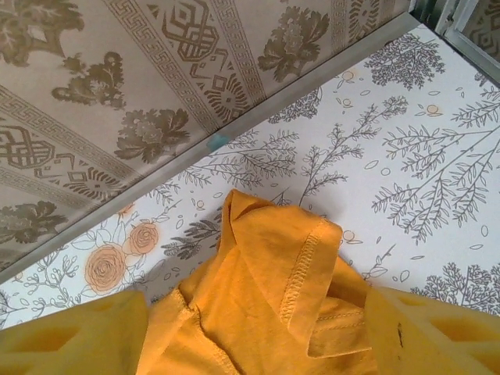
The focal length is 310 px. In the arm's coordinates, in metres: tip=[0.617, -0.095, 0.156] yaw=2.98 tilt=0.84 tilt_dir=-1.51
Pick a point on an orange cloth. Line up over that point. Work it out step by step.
Orange cloth: at (273, 306)
Going straight down, the gripper lands at: (293, 304)
Error right in the picture ≈ -0.012 m
Error up in the picture ≈ -0.001 m
Picture right, in the arm's axes = (cos(yaw), sin(yaw)) = (cos(2.98), sin(2.98)) = (-0.987, 0.161)
Picture up, in the arm's axes = (-sin(yaw), cos(yaw)) = (-0.161, -0.987)
Move = error right × picture right + error up × picture up = -0.012 × (-0.987, 0.161) + (-0.001) × (-0.161, -0.987) = (0.012, -0.001) m
New position = tip + move = (0.617, -0.095) + (0.012, -0.001) = (0.629, -0.096) m
Distance to move = √(0.012² + (-0.001)²) = 0.012 m
Lined up before the move (within 0.02 m)? 0.012 < 0.02, so yes
